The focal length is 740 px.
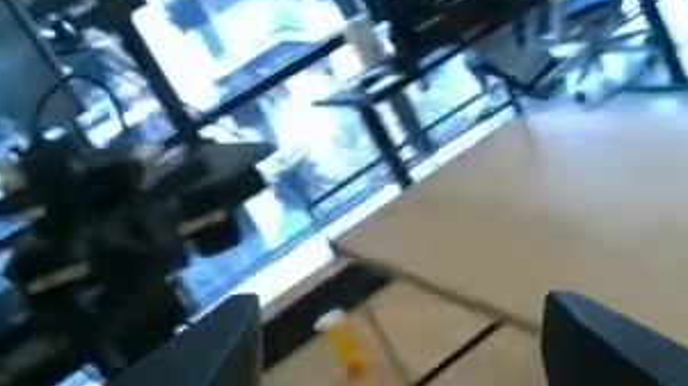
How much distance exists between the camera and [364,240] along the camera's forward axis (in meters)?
0.54

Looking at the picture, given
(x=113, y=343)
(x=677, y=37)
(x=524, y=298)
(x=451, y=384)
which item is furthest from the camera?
(x=677, y=37)

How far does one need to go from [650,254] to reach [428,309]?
1.365ft

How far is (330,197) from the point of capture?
11.841 feet

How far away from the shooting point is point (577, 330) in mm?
93

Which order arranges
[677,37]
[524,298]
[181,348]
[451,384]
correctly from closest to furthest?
[181,348] < [524,298] < [451,384] < [677,37]

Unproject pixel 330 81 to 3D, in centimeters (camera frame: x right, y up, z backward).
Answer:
(-6.5, 53.9, -357.5)

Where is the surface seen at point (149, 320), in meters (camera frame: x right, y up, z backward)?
(-0.190, -0.125, -0.725)

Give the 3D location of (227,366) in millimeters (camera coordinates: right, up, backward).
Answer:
(-13, -19, -83)

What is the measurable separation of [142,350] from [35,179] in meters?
0.20

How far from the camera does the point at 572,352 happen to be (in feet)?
0.31

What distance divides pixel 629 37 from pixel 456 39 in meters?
1.46

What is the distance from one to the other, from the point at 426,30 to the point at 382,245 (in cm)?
232.2

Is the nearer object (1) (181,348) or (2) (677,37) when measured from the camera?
(1) (181,348)

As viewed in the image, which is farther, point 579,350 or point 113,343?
point 113,343

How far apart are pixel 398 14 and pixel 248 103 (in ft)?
3.37

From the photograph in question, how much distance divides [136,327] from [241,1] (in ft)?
9.74

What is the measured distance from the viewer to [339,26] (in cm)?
360.5

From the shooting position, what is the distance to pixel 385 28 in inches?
108.90

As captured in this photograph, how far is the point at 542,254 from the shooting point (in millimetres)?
381

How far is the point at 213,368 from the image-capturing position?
79 mm

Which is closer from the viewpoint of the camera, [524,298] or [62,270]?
[524,298]

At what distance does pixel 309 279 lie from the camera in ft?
3.20
